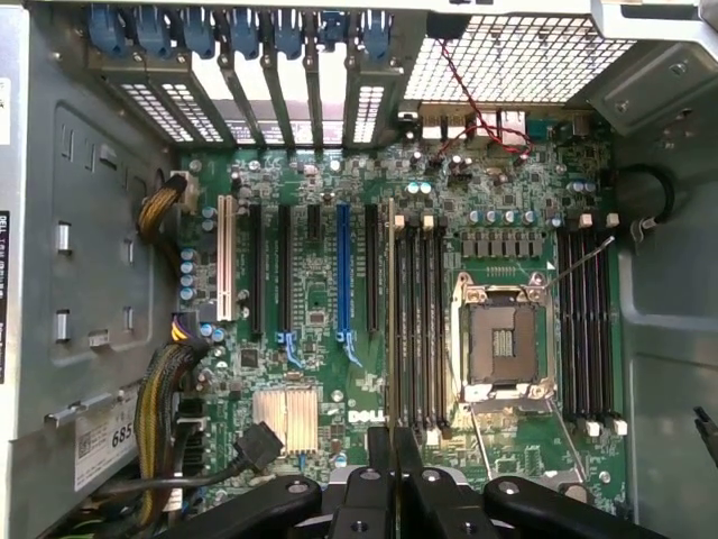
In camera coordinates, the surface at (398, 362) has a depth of 31.9 cm.
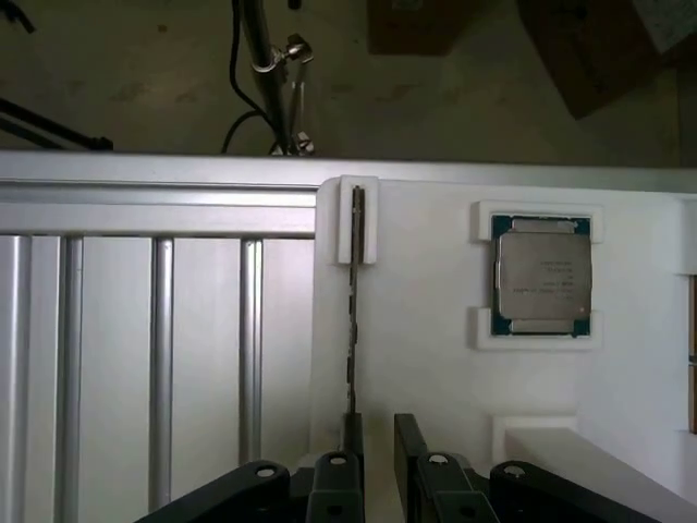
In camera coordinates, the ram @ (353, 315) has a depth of 18.6 cm.
